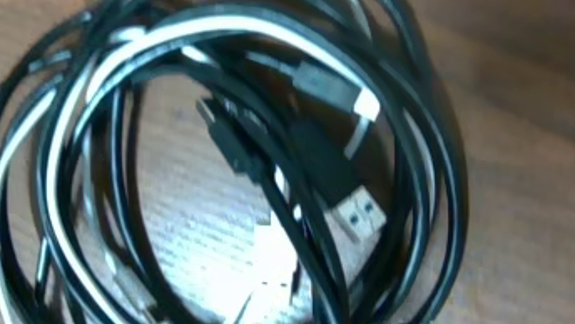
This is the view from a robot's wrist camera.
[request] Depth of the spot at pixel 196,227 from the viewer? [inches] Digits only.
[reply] 7
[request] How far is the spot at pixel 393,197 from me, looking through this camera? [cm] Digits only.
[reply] 16
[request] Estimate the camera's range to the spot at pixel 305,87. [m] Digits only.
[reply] 0.17
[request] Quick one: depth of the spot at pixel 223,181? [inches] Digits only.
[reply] 7
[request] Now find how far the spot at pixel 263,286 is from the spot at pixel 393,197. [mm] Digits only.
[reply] 52
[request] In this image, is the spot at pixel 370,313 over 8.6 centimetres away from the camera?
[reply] Yes
